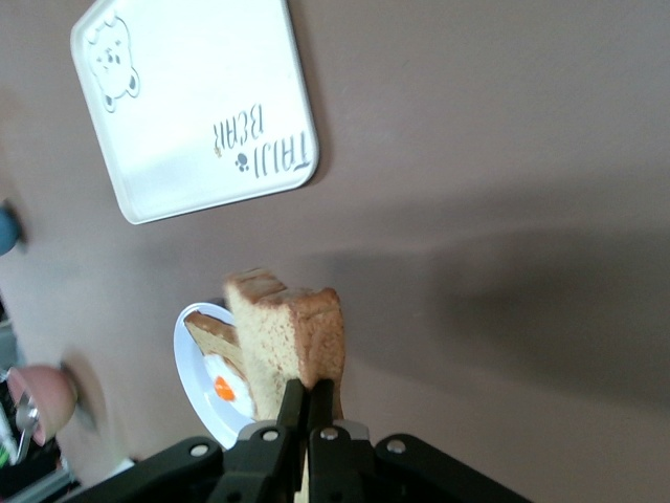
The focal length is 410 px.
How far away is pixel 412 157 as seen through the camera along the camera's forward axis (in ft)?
1.01

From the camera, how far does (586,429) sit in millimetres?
283

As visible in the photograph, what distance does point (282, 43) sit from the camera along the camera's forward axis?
1.141 ft

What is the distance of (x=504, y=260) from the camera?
287 mm

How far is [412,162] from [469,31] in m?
0.09

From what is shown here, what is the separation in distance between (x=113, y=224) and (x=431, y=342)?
21.12 inches

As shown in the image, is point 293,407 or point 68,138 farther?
point 68,138

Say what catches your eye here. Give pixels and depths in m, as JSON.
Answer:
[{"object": "egg slice", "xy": [222, 367], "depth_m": 0.459}]

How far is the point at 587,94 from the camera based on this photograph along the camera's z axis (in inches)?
9.17

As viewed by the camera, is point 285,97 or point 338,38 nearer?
point 338,38

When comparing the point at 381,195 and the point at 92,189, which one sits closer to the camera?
the point at 381,195

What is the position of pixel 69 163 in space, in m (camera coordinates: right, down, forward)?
(-0.449, -0.149, 0.673)

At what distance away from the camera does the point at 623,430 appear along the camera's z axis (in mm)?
268

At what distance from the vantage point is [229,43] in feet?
1.26

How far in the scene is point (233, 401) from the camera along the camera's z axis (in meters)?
0.47

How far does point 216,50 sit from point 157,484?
15.87 inches

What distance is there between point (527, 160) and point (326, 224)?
0.588 feet

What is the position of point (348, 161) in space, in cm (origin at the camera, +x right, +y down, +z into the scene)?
(0.9, -7.7, 34.4)
